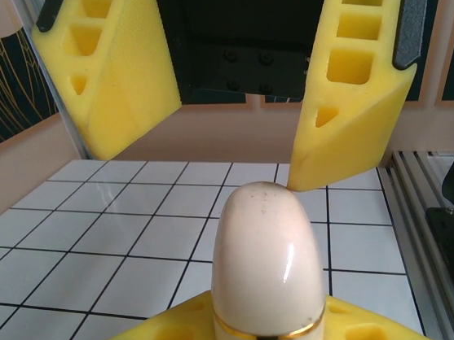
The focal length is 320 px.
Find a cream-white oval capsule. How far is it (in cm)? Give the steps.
Pixel: (266, 273)
Endpoints: (212, 285), (322, 285)
Size in the image = 322 - 212 = 110 px
Real size ≈ 2.4 cm
Distance from the camera = focal length × real size / size in the image = 320 × 2.4 / 110 = 7.0 cm
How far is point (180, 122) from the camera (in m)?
0.744
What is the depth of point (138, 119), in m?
0.106
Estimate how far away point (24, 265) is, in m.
0.481
